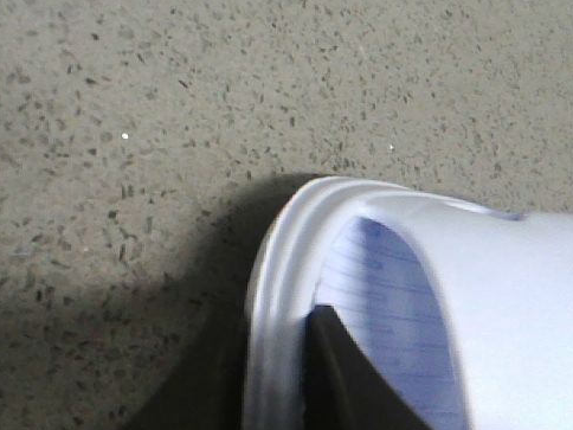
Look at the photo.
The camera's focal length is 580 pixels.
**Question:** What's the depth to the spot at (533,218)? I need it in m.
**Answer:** Approximately 0.165m

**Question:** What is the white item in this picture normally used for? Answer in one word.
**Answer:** wearing

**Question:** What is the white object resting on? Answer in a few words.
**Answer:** a speckled grey surface

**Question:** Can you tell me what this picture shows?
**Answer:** A close-up of part of a white object, which looks like a slide sandal with a ridged inner surface, on a speckled grey surface with dark gripper tips at the bottom edge.

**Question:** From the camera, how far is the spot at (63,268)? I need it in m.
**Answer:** Approximately 0.122m

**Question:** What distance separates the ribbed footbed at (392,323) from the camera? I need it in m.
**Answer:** Approximately 0.139m

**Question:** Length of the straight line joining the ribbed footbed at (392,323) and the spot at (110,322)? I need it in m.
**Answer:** Approximately 0.064m

